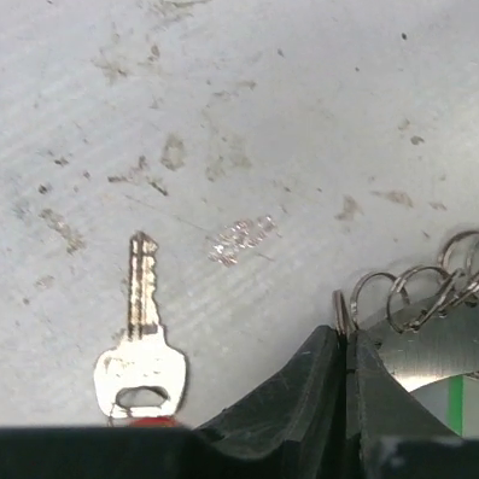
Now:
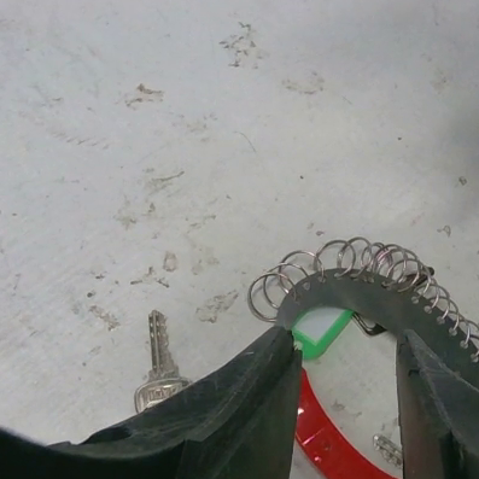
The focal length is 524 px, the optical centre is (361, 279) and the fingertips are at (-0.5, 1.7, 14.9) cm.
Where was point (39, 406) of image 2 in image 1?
out of view
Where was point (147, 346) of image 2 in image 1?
[124, 289]
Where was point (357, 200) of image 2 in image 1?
out of view
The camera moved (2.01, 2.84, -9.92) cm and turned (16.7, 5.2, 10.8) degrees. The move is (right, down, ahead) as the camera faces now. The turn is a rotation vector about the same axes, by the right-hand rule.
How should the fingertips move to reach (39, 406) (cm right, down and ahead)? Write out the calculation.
Match in image 1: out of view, so can't triangulate
Depth by eye ≈ 21.6 cm
Right of the camera ≈ -13.5 cm
Down from the camera ≈ 5.3 cm
Offset = (right, down, depth) - fingertips = (-13.5, 5.3, 21.6) - (-0.5, 1.7, 14.9) = (-13.0, 3.6, 6.7) cm
Between the fingers? no
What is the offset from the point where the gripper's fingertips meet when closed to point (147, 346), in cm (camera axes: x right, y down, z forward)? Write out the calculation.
Match in image 1: (124, 289)
Lens distortion: small
Without the rotation = (124, 289) rotated by (-16.7, -5.2, -10.8) degrees = (68, 507)
Parallax in y = 507 - 346 = 161 px
Pixels from centre = 507 - 279 = 228 px
Depth = (focal length · move down - pixels from centre · move ahead) / parallax = (524 · 2.84 - 228 · (-9.92)) / 161 = (1488.16 - (-2261.76)) / 161 = 3749.92 / 161 = 23.3 cm
Right of the camera = (x - centre x) · depth / focal length = (147 - 361) · 23.3 / 524 = -9.5 cm
Down from the camera = (y - centre y) · depth / focal length = (346 - 279) · 23.3 / 524 = 3.0 cm
Offset = (right, down, depth) - fingertips = (-9.5, 3.0, 23.3) - (-0.5, 1.7, 14.9) = (-9.0, 1.3, 8.4) cm
Between the fingers? no
